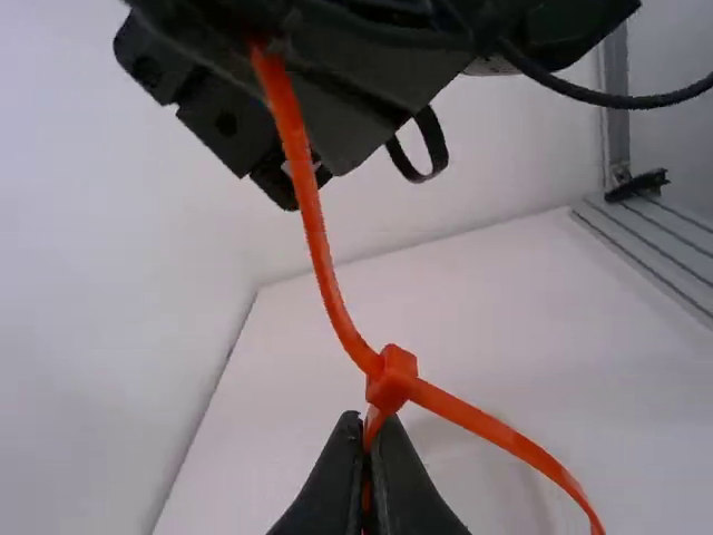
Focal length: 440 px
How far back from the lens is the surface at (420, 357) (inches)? 24.1 inches.
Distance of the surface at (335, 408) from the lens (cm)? 56.9 centimeters.
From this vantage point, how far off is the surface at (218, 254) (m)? 0.852 meters.
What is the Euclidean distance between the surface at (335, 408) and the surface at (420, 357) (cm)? 13.7 centimeters.
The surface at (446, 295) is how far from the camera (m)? 0.731 meters.
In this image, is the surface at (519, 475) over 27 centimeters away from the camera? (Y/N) Y.
